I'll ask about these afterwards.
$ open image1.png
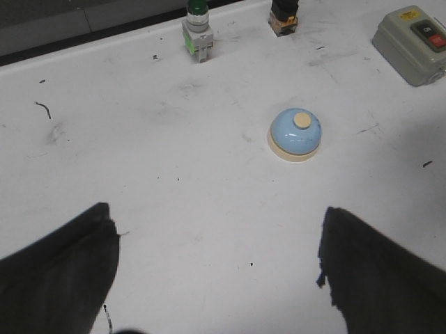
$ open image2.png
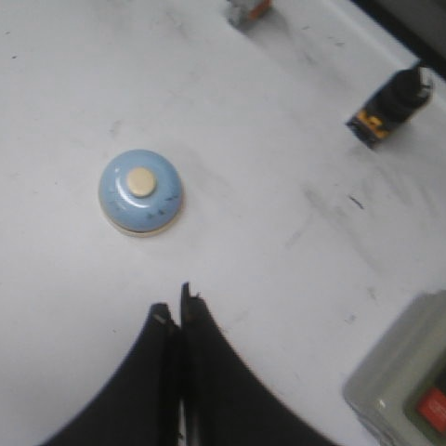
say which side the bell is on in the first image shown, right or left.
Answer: Right.
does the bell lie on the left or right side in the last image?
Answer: Left.
